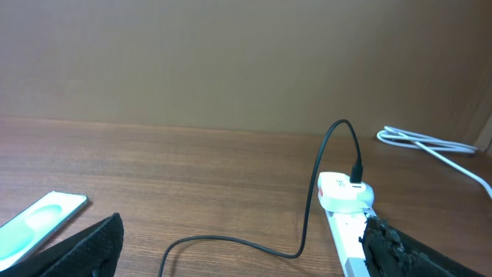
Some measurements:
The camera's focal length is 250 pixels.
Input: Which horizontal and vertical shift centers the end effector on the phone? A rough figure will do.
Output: left 27 cm; down 17 cm
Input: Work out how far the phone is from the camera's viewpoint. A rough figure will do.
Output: 31 cm
